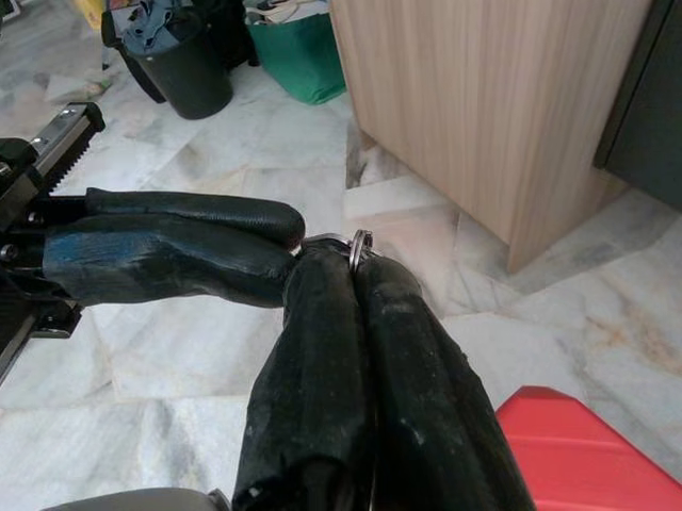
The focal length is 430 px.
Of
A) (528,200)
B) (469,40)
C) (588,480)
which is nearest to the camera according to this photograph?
(588,480)

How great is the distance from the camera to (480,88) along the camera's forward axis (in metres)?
0.660

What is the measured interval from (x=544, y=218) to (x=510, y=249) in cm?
8.6

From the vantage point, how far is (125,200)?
0.410 ft

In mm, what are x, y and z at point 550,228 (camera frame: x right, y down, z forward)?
(435, -49, 871)

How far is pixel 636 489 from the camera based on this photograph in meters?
0.318

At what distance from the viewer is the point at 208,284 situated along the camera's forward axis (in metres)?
0.114

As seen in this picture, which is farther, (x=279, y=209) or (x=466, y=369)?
(x=279, y=209)

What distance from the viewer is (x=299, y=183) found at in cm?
123.8

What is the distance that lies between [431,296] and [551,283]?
0.825 feet

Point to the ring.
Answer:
(359, 243)

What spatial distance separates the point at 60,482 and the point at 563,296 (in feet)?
3.675

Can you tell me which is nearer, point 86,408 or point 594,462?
point 594,462

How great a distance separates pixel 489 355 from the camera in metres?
0.840

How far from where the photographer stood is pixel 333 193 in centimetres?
118.5

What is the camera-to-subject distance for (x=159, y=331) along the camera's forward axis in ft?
3.453

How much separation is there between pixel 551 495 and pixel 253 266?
0.341 meters

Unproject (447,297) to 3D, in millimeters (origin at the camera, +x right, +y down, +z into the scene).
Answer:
(236, 99, 929)
